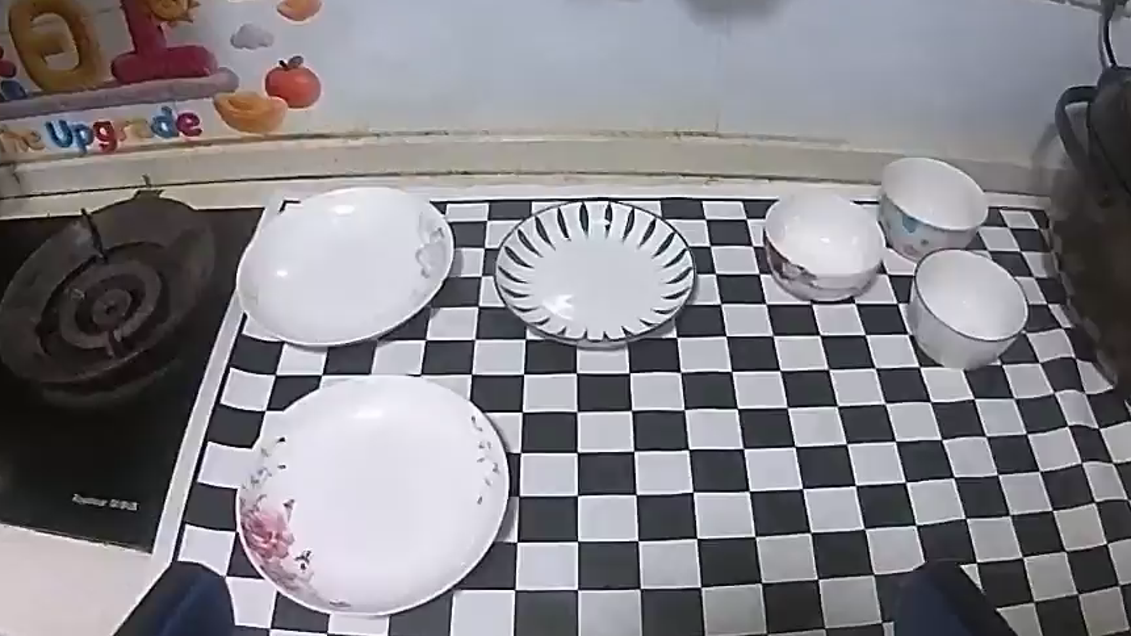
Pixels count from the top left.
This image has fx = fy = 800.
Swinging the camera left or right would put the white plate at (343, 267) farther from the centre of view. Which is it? right
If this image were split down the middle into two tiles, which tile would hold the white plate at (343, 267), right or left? left
